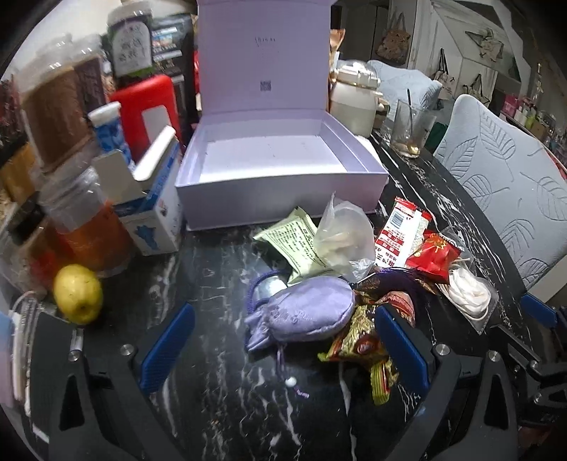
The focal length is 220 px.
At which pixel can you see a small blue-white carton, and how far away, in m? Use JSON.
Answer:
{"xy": [152, 209], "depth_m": 0.156}

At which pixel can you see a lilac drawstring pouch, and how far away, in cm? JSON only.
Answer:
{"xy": [305, 314], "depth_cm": 11.7}

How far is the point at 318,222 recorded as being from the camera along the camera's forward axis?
0.235 m

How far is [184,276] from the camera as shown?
18.4 centimetres

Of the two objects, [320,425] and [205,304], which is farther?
[205,304]

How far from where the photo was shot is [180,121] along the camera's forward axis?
0.309 m

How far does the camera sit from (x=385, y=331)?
0.093 meters

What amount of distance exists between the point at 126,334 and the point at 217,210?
0.149 metres

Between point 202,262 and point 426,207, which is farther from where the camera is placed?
point 426,207

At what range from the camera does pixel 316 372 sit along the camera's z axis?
13.7 centimetres

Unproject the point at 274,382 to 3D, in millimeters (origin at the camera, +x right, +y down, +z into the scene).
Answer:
(-6, 102, 132)

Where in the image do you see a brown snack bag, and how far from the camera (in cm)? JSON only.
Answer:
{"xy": [365, 340], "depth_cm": 11.0}

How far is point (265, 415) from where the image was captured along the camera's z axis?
0.115 metres

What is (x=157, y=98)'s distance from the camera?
0.598 ft

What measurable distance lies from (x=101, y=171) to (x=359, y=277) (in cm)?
20.8

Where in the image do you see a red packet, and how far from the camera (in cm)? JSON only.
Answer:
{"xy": [434, 257], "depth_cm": 17.1}

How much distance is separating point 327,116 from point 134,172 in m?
0.326

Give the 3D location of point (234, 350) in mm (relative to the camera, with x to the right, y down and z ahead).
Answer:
(-36, 83, 146)

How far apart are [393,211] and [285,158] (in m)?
0.177

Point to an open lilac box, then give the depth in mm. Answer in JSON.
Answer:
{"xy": [280, 177], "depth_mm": 193}

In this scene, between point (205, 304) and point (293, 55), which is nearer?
point (205, 304)

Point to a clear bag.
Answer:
(345, 241)

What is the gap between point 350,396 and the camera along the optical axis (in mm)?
124
